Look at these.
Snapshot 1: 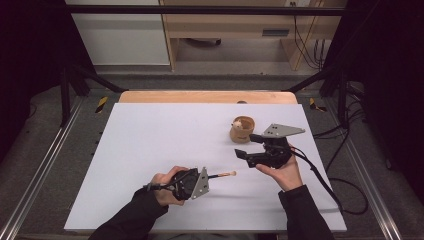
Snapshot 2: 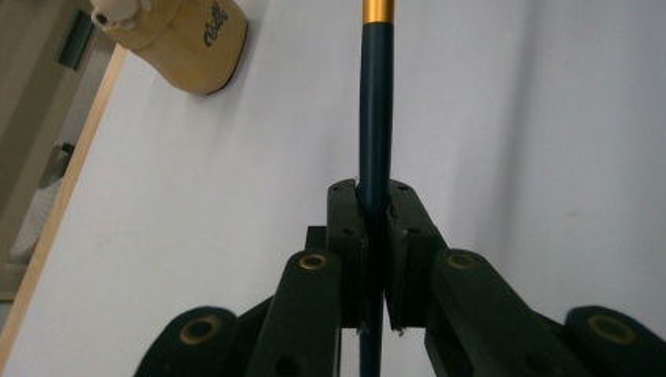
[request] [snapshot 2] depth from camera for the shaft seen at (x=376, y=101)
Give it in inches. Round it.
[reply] 3 inches
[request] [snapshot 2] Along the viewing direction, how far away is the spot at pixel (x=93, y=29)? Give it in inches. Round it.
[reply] 51 inches
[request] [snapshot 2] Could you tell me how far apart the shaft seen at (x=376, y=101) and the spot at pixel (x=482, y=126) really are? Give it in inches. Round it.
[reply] 4 inches
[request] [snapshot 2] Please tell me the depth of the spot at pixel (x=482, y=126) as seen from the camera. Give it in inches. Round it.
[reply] 6 inches
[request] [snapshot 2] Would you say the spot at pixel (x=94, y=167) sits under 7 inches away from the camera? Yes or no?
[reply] no
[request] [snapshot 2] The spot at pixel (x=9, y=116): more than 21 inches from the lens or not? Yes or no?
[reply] yes
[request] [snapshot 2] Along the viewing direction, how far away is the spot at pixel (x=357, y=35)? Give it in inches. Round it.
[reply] 9 inches
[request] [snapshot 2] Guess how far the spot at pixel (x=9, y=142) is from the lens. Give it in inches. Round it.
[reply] 44 inches
